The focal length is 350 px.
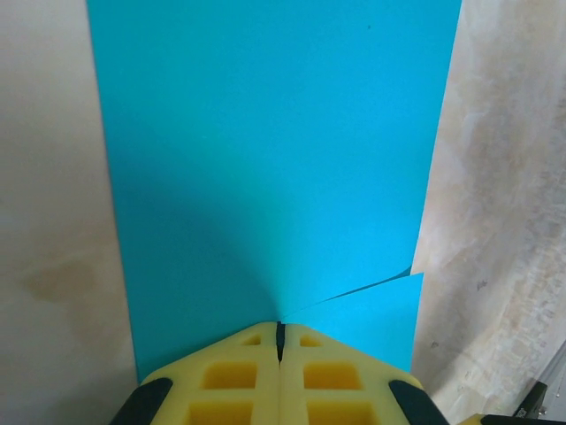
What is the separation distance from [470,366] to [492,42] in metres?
0.195

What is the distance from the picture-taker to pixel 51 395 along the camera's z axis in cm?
6.2

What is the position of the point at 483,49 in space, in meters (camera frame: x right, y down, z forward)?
(0.079, -0.064, 0.132)

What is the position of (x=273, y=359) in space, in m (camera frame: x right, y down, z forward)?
(-0.001, 0.030, 0.072)

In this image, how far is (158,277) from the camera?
0.225 feet

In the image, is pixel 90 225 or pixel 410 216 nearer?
pixel 90 225

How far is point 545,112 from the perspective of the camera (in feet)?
0.647

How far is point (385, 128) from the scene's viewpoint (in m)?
0.103

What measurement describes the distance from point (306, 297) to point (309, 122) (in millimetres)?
48

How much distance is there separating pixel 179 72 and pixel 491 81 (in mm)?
137

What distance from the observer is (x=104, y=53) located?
0.175 feet

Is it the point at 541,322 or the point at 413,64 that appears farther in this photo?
the point at 541,322

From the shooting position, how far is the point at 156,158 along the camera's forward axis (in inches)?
2.45

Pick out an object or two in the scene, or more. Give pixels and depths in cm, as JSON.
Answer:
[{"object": "sheet", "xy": [265, 159], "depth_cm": 7.8}]

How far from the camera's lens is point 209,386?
0.070 m

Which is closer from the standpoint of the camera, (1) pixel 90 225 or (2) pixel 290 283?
(1) pixel 90 225

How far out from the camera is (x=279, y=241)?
8.7 cm

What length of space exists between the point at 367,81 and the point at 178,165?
0.057 metres
